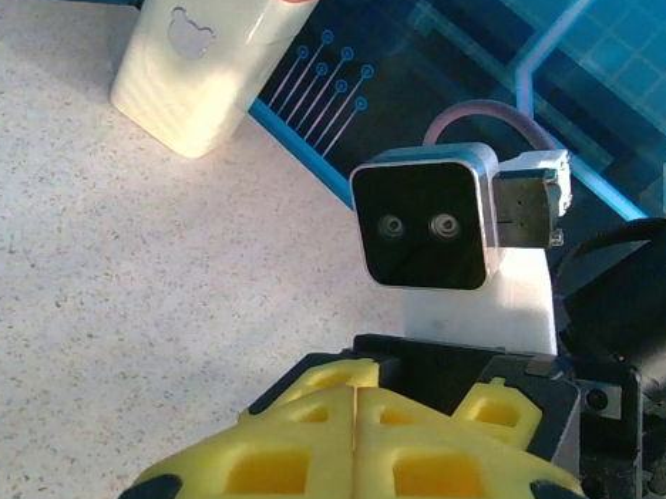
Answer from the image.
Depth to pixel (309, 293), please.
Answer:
roughly 0.547 m
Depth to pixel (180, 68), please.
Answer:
roughly 0.532 m
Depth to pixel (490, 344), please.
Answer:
roughly 0.176 m
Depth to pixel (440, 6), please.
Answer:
roughly 0.647 m
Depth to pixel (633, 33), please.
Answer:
roughly 0.565 m
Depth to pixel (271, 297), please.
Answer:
roughly 0.511 m
